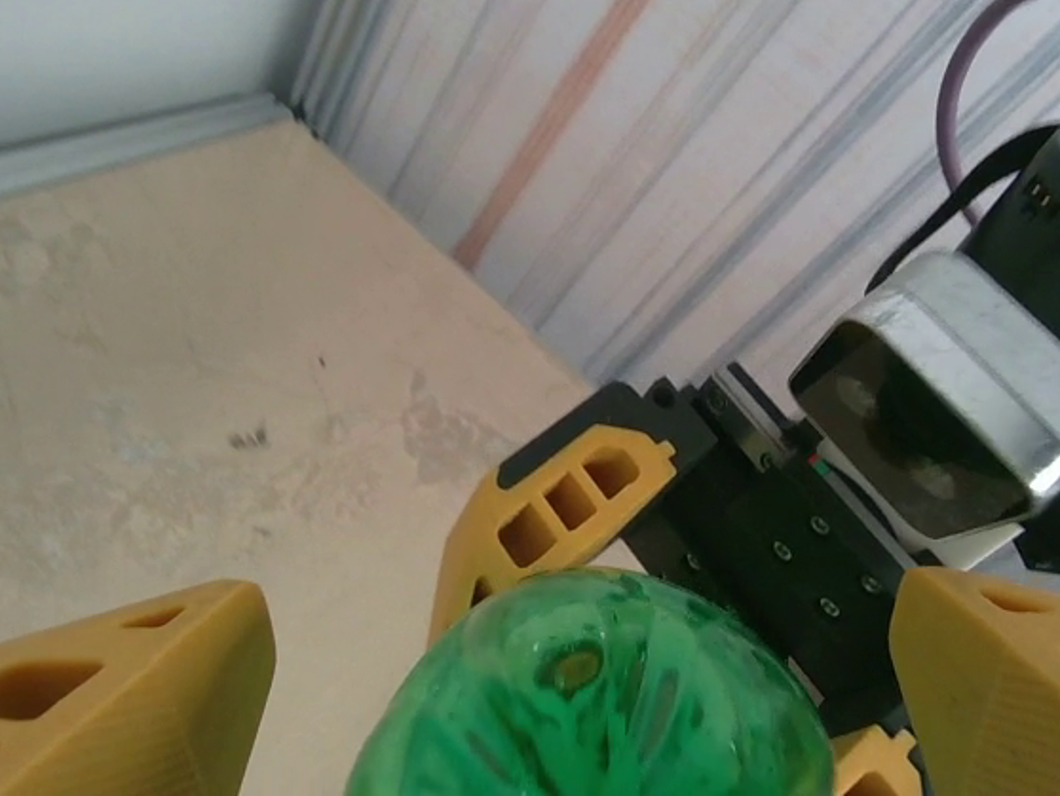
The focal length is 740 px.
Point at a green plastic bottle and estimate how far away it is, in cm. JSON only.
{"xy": [589, 682], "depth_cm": 8.5}
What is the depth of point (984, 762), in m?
0.075
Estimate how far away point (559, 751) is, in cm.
8.1
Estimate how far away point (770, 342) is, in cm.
76.1
